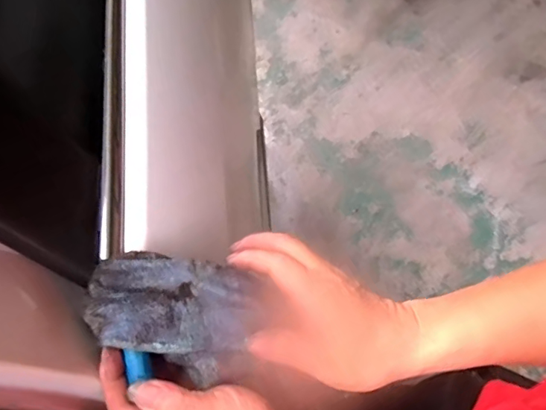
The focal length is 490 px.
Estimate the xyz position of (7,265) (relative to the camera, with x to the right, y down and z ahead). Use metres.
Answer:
(-0.160, 0.036, 0.296)

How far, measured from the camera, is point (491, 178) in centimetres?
155.8

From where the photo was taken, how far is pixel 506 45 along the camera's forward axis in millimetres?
1739

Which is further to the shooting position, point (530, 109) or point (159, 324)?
point (530, 109)

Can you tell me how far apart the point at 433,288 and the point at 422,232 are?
170 millimetres

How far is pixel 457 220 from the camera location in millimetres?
1519

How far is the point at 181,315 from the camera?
334mm

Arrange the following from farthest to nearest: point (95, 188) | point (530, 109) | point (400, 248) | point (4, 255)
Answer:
1. point (530, 109)
2. point (400, 248)
3. point (95, 188)
4. point (4, 255)

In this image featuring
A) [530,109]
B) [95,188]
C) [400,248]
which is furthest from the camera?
[530,109]

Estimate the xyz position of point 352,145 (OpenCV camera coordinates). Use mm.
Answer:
(266, -198, 1642)

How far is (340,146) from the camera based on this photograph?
164.4 centimetres

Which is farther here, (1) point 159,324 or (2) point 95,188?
(2) point 95,188

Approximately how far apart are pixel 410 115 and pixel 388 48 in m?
0.254

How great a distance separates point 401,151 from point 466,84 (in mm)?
343

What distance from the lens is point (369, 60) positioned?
1.726 m

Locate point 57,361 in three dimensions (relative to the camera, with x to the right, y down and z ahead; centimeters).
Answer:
(-12.8, 9.3, 29.3)

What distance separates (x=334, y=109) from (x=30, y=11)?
1439 millimetres

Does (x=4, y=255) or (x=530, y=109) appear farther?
(x=530, y=109)

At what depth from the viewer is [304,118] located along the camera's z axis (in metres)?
1.711

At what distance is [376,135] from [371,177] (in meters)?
0.167

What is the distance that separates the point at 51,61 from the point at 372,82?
1496 mm

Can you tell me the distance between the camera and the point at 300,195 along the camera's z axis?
1630 mm

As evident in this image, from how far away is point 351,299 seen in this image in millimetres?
340
